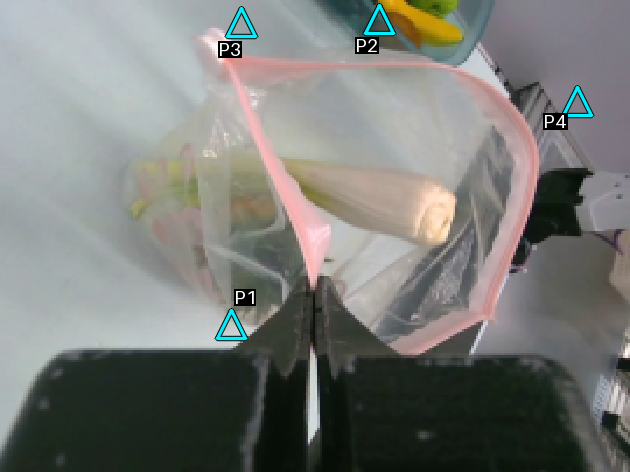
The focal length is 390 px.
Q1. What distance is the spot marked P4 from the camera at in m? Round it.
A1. 0.71 m

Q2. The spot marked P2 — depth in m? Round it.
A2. 0.46 m

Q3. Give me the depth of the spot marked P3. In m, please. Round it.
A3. 0.44 m

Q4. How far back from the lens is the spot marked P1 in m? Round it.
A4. 0.40 m

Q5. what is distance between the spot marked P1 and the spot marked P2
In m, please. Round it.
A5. 0.40 m

